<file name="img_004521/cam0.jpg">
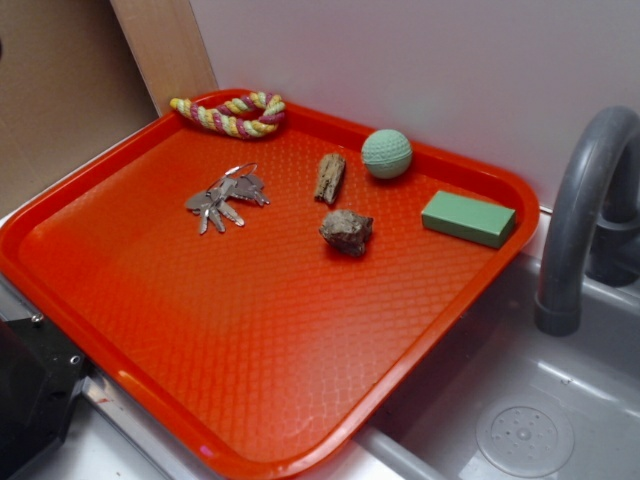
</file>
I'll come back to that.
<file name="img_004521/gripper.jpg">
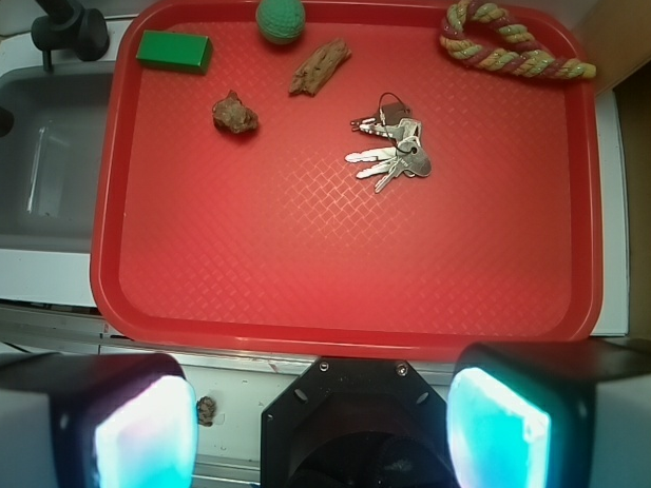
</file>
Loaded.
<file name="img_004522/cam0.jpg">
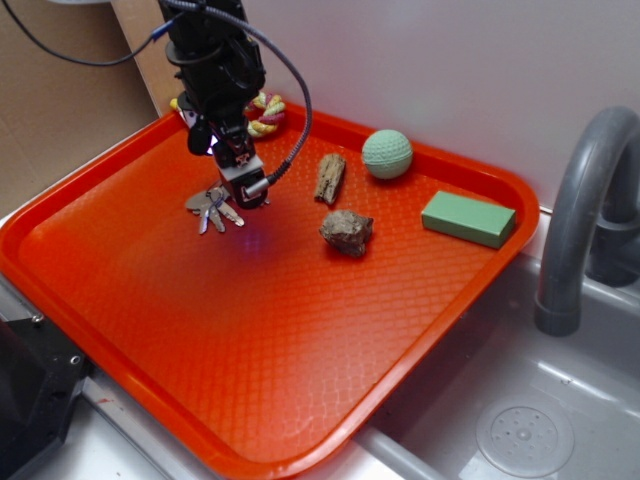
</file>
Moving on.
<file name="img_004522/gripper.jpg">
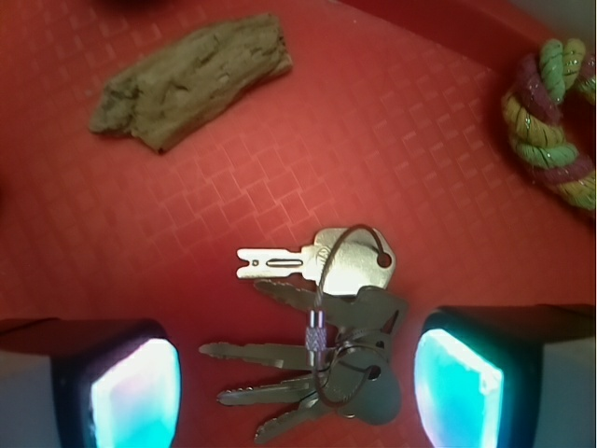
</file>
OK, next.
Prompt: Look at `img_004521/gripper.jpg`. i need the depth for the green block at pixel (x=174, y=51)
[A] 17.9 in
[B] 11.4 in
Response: [B] 11.4 in

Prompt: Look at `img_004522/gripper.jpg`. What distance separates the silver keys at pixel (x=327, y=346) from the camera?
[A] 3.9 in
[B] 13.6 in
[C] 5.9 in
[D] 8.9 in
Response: [A] 3.9 in

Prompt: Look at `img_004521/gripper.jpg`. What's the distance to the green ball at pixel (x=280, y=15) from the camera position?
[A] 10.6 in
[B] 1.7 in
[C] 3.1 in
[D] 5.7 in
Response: [A] 10.6 in

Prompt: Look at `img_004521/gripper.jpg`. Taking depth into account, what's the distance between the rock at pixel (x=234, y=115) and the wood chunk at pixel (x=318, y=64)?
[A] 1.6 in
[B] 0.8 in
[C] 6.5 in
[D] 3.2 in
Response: [D] 3.2 in

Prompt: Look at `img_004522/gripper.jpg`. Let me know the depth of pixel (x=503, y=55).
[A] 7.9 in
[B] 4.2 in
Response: [B] 4.2 in

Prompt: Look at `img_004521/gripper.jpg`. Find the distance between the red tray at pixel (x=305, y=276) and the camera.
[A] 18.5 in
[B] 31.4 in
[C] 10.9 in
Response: [C] 10.9 in

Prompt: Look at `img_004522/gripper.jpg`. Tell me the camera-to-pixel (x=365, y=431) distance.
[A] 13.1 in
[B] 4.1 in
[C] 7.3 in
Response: [B] 4.1 in

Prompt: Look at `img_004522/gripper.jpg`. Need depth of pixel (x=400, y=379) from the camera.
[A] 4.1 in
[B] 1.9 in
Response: [A] 4.1 in

